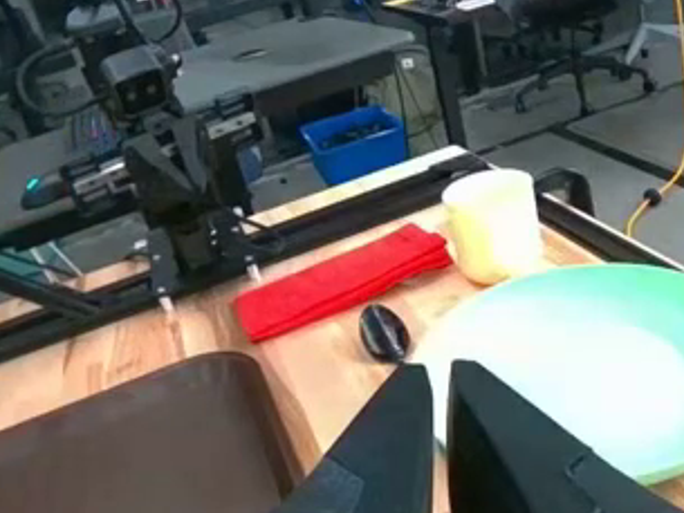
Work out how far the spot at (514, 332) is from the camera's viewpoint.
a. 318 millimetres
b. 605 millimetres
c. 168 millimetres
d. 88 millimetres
b. 605 millimetres

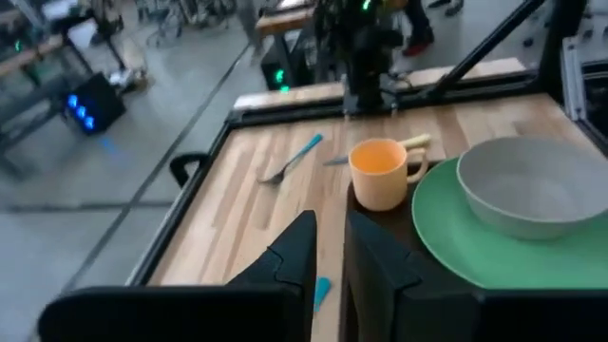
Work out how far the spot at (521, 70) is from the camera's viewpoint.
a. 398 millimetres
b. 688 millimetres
b. 688 millimetres

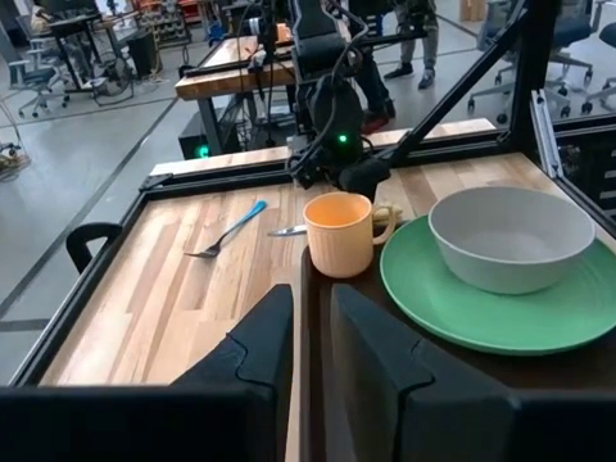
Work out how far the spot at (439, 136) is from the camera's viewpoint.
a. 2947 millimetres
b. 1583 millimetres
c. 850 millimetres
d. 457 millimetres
c. 850 millimetres

